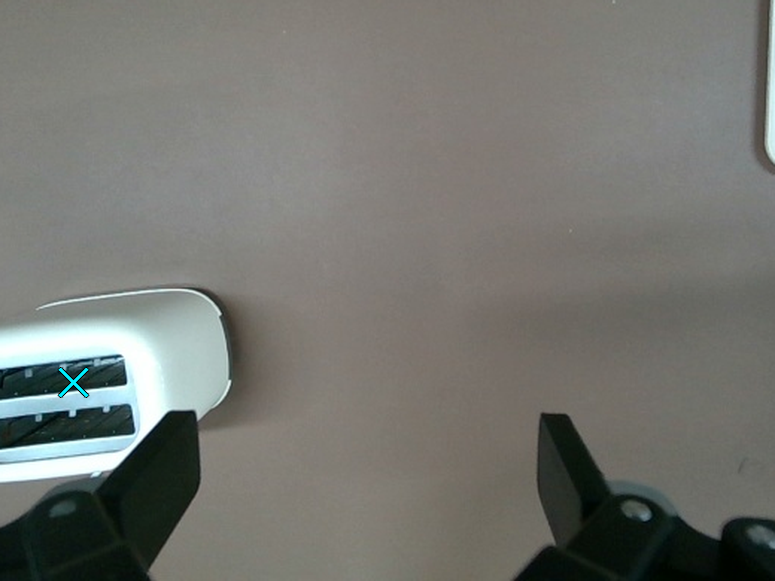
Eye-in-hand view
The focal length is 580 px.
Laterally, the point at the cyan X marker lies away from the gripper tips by 280 millimeters to the left.
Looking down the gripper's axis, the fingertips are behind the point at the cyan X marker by 330 millimeters.
